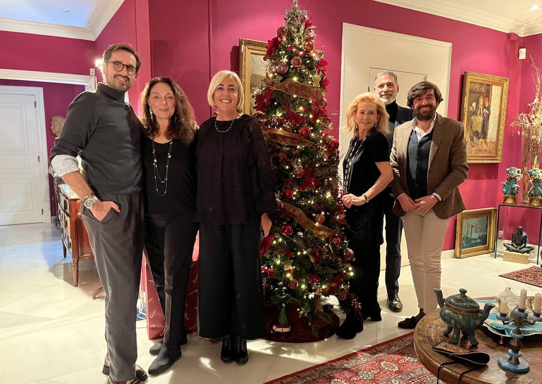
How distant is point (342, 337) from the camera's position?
8.56ft

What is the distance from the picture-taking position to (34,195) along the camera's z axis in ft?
20.8

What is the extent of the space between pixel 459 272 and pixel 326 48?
8.98 feet

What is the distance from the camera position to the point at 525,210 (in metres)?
4.94

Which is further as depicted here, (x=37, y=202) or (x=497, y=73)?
(x=37, y=202)

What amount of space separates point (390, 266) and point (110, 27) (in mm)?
3809

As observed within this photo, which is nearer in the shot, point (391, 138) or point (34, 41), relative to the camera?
point (391, 138)

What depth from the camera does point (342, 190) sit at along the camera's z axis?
272 cm

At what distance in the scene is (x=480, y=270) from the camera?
4199 mm

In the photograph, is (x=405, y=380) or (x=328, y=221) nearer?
(x=405, y=380)

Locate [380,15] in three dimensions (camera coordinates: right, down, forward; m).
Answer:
(1.11, -1.78, 3.82)

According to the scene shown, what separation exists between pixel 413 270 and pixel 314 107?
1375mm

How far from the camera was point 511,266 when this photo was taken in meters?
4.34

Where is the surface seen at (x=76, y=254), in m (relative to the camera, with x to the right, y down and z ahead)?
(-1.76, 0.57, 3.45)

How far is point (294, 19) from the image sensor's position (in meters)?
2.45

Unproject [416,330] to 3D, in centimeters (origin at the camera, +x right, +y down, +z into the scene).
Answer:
(63, 60, 166)

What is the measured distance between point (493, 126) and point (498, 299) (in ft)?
12.3

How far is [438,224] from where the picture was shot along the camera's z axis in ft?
8.43

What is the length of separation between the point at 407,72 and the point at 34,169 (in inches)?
232

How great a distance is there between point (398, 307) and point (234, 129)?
2.00m

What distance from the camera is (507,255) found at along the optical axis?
4.56m

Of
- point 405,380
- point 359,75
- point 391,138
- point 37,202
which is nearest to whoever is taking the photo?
point 405,380

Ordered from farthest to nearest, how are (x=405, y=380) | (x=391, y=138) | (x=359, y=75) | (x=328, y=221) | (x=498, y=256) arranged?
(x=498, y=256), (x=359, y=75), (x=391, y=138), (x=328, y=221), (x=405, y=380)
